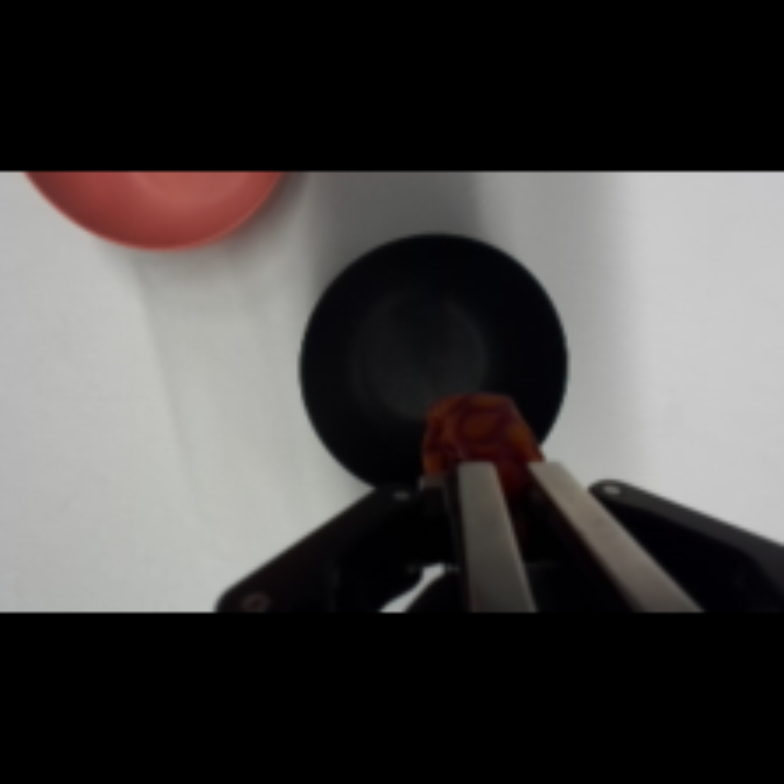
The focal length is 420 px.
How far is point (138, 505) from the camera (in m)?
0.347
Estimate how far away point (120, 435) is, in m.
0.338
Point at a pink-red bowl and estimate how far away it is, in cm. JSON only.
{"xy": [148, 211], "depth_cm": 30.6}
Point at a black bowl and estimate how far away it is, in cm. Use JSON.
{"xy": [418, 323], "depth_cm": 32.7}
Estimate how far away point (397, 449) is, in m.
0.316
